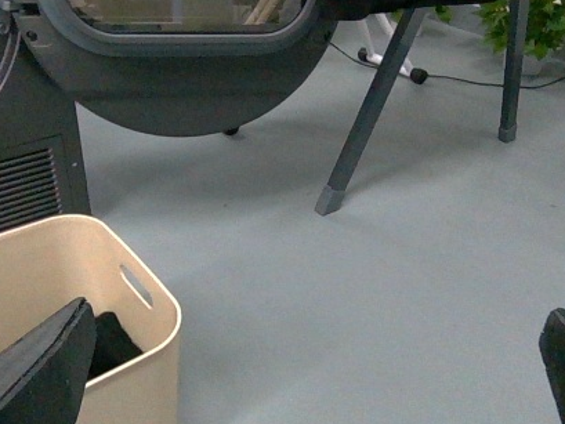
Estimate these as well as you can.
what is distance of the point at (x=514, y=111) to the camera Relative to the camera, the point at (x=514, y=111) sits at a depth of 1562mm.
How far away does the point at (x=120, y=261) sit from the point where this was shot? Relative to the camera, the point at (x=120, y=261) sits at a depth of 620mm.
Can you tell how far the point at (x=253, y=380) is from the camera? The camera is separated from the point at (x=253, y=380) by 804mm.
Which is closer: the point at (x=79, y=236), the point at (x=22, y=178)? In this photo, of the point at (x=79, y=236) and the point at (x=22, y=178), the one closer to the camera is the point at (x=79, y=236).
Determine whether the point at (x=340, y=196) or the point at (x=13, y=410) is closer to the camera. Out of the point at (x=340, y=196) and the point at (x=13, y=410), closest to the camera is the point at (x=13, y=410).
